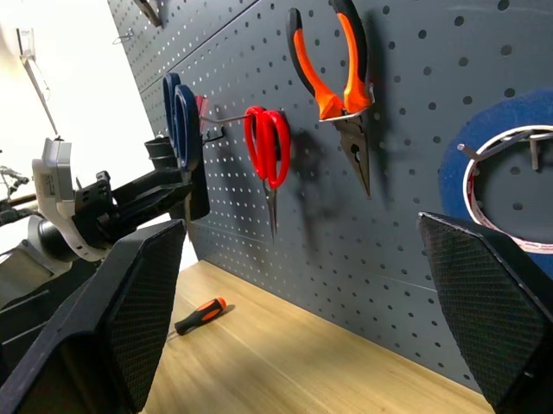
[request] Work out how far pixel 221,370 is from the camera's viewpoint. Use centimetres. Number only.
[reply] 43.6
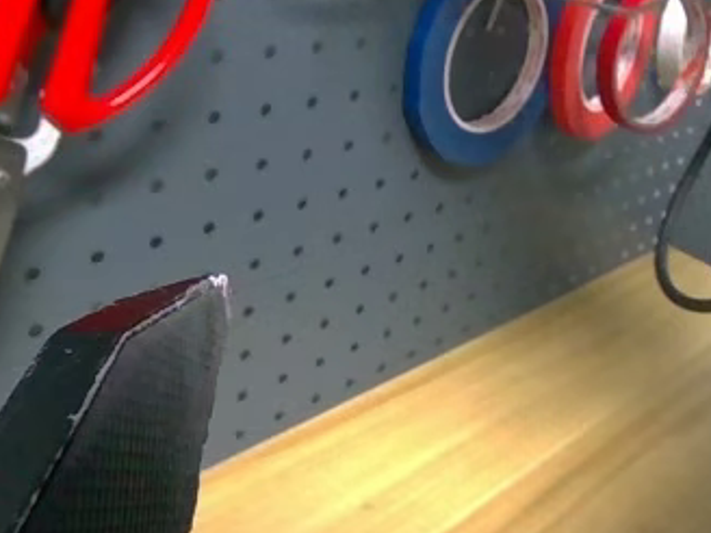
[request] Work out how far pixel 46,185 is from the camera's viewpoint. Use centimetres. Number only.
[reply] 29.7
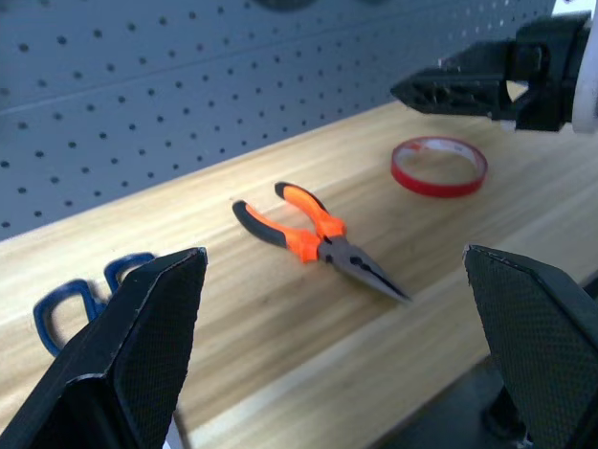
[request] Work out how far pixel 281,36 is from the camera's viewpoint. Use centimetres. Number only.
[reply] 34.6
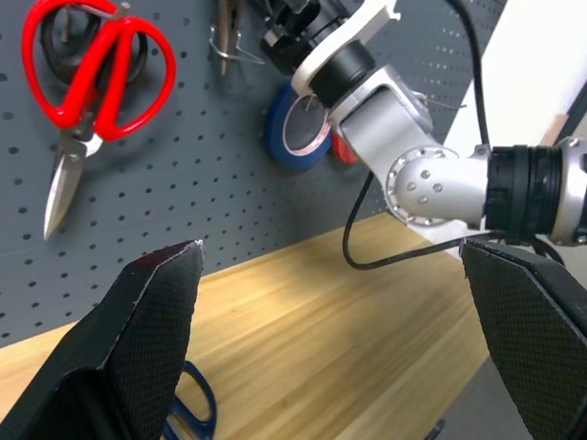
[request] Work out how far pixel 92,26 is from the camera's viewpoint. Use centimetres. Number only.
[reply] 22.4
